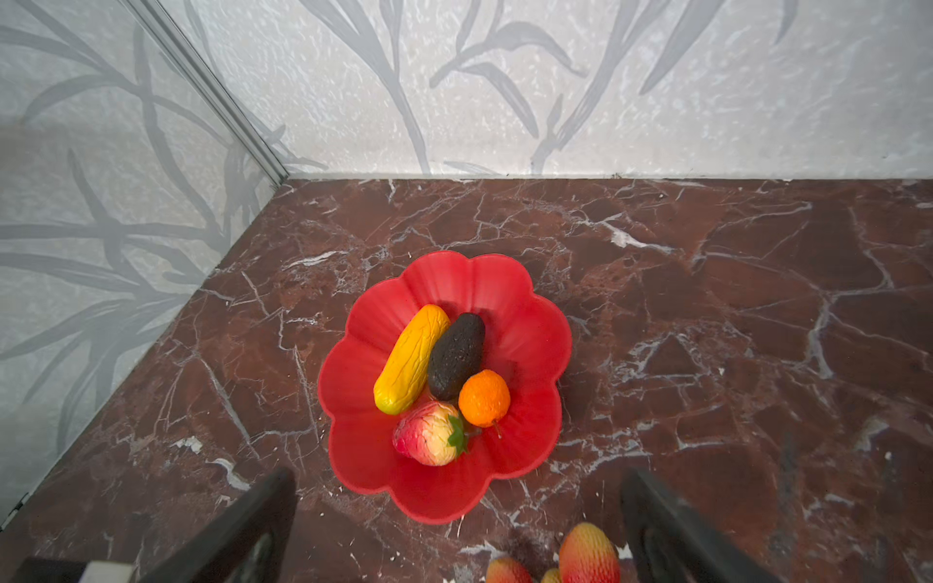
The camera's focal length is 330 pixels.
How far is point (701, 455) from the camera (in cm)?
26.5
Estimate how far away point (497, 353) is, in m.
0.358
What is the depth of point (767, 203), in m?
0.366
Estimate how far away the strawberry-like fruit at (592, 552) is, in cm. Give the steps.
Real span ≈ 3.5 cm
Edges: (560, 552), (616, 552)
Span in pixels = 616 - 560 = 56 px
Distance from the camera = focal length · real span / span in pixels = 330 · 3.5 / 56 = 20.6 cm
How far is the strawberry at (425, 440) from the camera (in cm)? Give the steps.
Real span ≈ 6.0 cm
Edges: (405, 455), (460, 415)
Span in pixels = √((460 - 405)² + (455 - 415)²) = 68 px
Distance from the camera = focal length · real span / span in pixels = 330 · 6.0 / 68 = 29.1 cm
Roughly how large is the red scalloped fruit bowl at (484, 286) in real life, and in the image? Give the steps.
Real span ≈ 24.5 cm
Edges: (329, 458), (559, 309)
Span in pixels = √((559 - 329)² + (458 - 309)²) = 274 px
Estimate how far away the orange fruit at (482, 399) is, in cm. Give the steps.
Real span ≈ 4.7 cm
Edges: (463, 415), (505, 382)
Span in pixels = √((505 - 463)² + (415 - 382)²) = 53 px
Distance from the camera = focal length · real span / span in pixels = 330 · 4.7 / 53 = 29.3 cm
